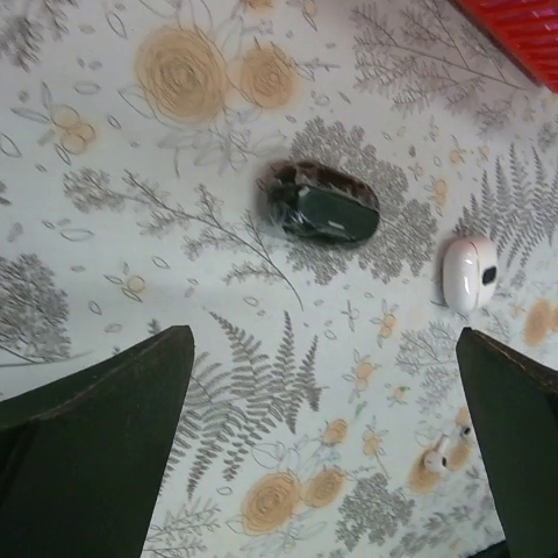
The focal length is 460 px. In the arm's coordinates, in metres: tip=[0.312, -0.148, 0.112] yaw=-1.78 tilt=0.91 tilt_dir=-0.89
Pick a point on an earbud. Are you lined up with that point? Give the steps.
Earbud: pixel (435, 462)
Going straight down, the gripper lands at: (205, 287)
Offset right in the image ≈ 0.172 m
Offset up in the image ≈ -0.159 m
Image right, in the arm's axes = (cos(yaw), sin(yaw)) = (cos(-1.78), sin(-1.78)) = (-0.208, -0.978)
Image up, in the arm's axes = (-sin(yaw), cos(yaw)) = (0.978, -0.208)
Move = offset right × image right + offset up × image up = 0.172 × (-0.208, -0.978) + (-0.159) × (0.978, -0.208) = (-0.191, -0.135) m
Target = tip + move = (0.312, -0.148) + (-0.191, -0.135) = (0.121, -0.283) m
Length of the move = √((-0.191)² + (-0.135)²) = 0.234 m
Lined up (within 0.02 m)? 0.234 ≥ 0.02, so no
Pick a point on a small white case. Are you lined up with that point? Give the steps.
Small white case: pixel (471, 272)
Going straight down, the gripper lands at: (205, 287)
Offset right in the image ≈ 0.177 m
Offset up in the image ≈ -0.009 m (measured in the arm's xy plane; from this camera angle, the point appears above the landing spot)
Image right, in the arm's axes = (cos(yaw), sin(yaw)) = (cos(-1.78), sin(-1.78)) = (-0.208, -0.978)
Image up, in the arm's axes = (-sin(yaw), cos(yaw)) = (0.978, -0.208)
Move = offset right × image right + offset up × image up = 0.177 × (-0.208, -0.978) + (-0.009) × (0.978, -0.208) = (-0.046, -0.171) m
Target = tip + move = (0.312, -0.148) + (-0.046, -0.171) = (0.266, -0.319) m
Length of the move = √((-0.046)² + (-0.171)²) = 0.177 m
Lined up (within 0.02 m)? 0.177 ≥ 0.02, so no
